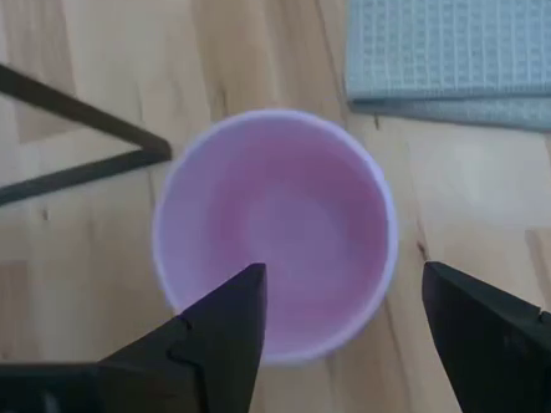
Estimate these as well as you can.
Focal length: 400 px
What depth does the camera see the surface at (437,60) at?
20.9 centimetres

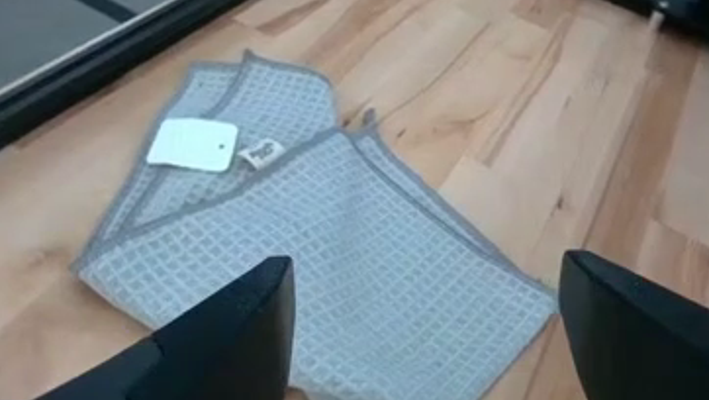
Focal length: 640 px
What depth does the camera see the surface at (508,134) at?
47.0 centimetres

